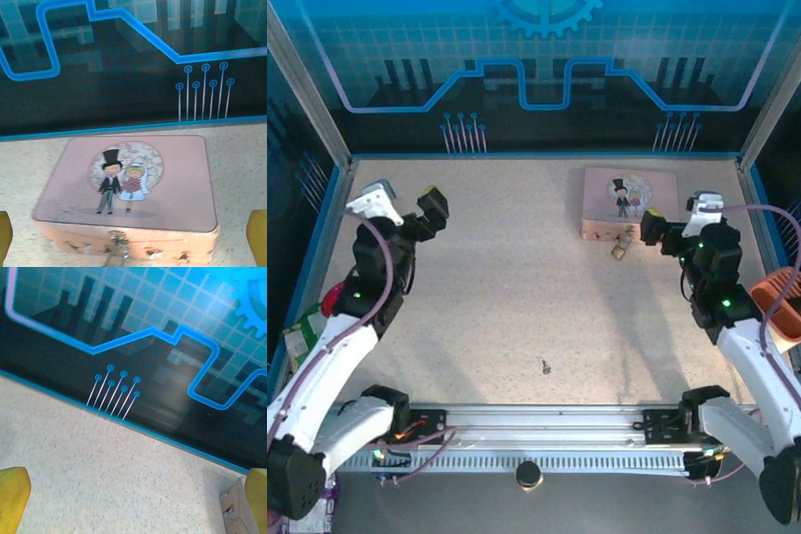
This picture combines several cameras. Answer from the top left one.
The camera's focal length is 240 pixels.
left or right the padlock at pixel (113, 263): left
TCP to the padlock at pixel (113, 263) along tool axis: 15.5 cm
the tin at pixel (130, 181) fingertip range: 25.4 cm
